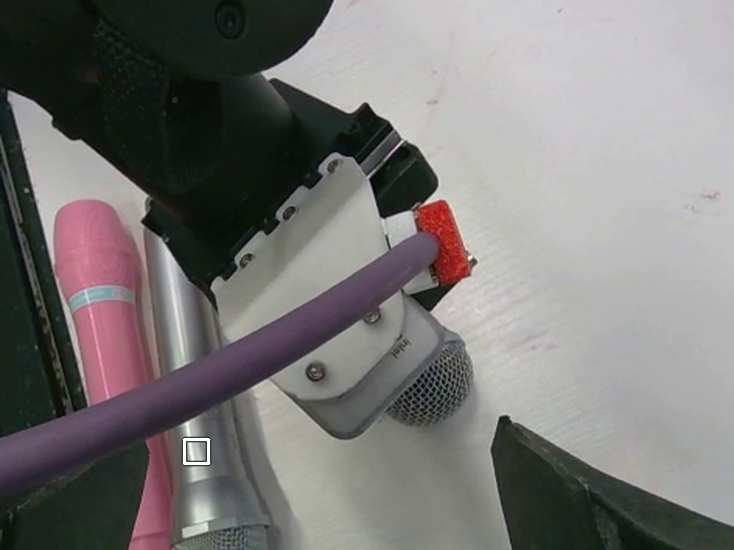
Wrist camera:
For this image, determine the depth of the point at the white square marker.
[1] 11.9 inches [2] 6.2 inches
1
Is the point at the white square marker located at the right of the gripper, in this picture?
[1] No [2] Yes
1
